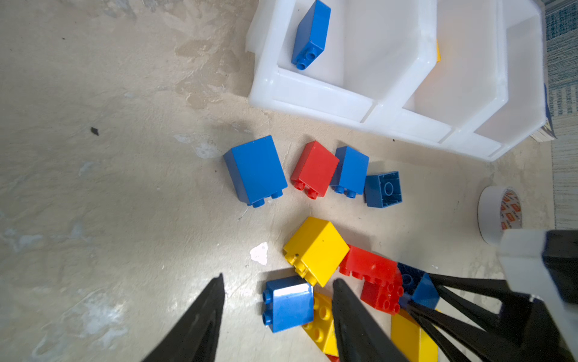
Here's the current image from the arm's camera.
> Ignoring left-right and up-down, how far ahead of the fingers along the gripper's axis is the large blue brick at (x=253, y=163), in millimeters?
71 mm in the pointing direction.
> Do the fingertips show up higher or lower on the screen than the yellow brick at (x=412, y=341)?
In the picture, the fingertips appear higher than the yellow brick at (x=412, y=341).
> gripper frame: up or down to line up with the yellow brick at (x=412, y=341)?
To aim directly at the yellow brick at (x=412, y=341), the end effector must shift, in its own frame, down.
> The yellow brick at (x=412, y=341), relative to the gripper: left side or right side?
Right.
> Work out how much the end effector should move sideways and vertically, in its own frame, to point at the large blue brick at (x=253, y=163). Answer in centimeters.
The in-plane displacement from the gripper axis to the large blue brick at (x=253, y=163) amounts to 1.6 cm left and 3.0 cm up.
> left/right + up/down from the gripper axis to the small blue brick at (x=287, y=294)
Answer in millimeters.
Move the gripper 8 mm right and 69 mm down.
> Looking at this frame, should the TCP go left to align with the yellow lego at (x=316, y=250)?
no
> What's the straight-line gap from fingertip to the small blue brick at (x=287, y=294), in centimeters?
My estimate: 8.4 cm.
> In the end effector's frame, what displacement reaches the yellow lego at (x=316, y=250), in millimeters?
Using the gripper's own axes, the move from the fingertips to the yellow lego at (x=316, y=250) is 31 mm right, 35 mm down and 58 mm forward.
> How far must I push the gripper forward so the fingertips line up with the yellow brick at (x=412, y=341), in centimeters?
Looks like 5.3 cm.
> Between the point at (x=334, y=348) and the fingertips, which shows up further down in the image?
The point at (x=334, y=348) is further down in the image.
